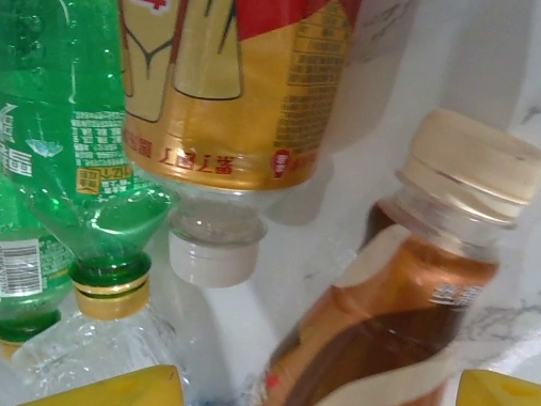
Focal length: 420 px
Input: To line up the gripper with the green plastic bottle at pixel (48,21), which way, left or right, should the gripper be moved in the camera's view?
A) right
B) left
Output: B) left
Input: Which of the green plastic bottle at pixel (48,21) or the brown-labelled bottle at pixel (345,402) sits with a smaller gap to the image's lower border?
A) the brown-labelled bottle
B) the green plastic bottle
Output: A) the brown-labelled bottle
